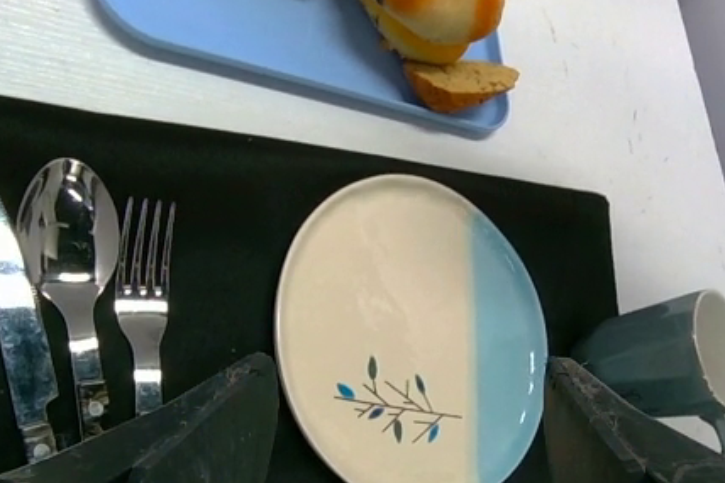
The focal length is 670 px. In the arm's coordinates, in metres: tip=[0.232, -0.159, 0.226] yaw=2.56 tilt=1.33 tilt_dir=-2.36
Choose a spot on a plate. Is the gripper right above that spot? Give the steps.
Plate: at (412, 324)
Going straight down, the gripper lands at: (129, 456)
Gap right in the image ≈ 0.153 m
Gap up in the image ≈ 0.093 m
Image right, in the arm's axes = (cos(yaw), sin(yaw)) = (cos(2.56), sin(2.56)) = (-0.836, 0.549)
Image up, in the arm's axes = (-sin(yaw), cos(yaw)) = (-0.549, -0.836)
Move = gap right × image right + gap up × image up = 0.153 × (-0.836, 0.549) + 0.093 × (-0.549, -0.836) = (-0.179, 0.006) m
Target = tip + move = (0.232, -0.159) + (-0.179, 0.006) = (0.053, -0.153) m
Length of the move = √((-0.179)² + 0.006²) = 0.179 m
Lined up (within 0.02 m)? 0.179 ≥ 0.02, so no
